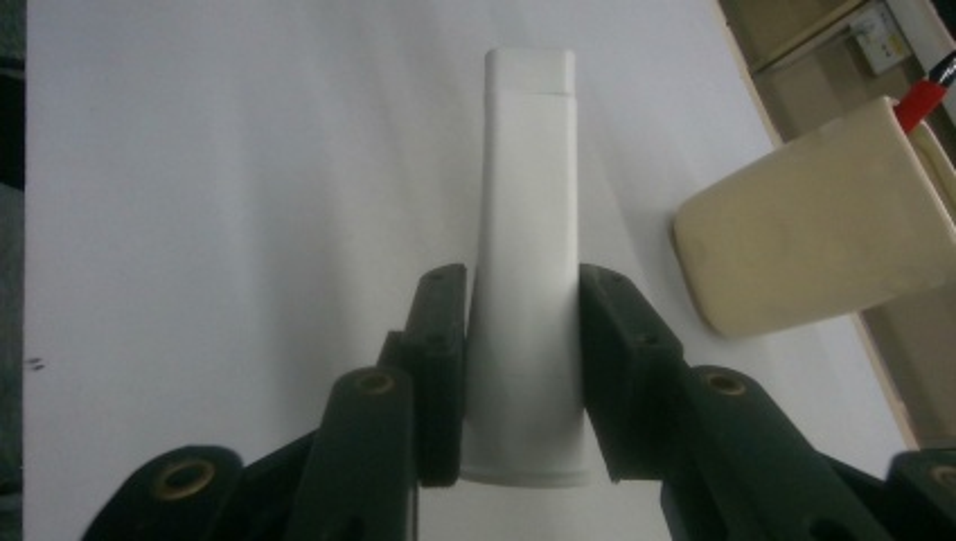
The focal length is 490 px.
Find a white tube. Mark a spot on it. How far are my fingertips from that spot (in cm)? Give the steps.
Where the fingertips would meet: at (516, 299), depth ≈ 11.2 cm
White tube: at (526, 271), depth ≈ 8.1 cm
Forward = object depth - fingertip depth = 8.1 - 11.2 = -3.1 cm
Right of the fingertips ≈ -0.1 cm
Down from the fingertips ≈ -0.6 cm
Total distance = √(forward² + right² + down²) = √((-3.1)² + (-0.1)² + (-0.6)²) = 3.2 cm
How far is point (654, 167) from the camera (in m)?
0.301
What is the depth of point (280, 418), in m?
0.133
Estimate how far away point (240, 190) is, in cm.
14.9
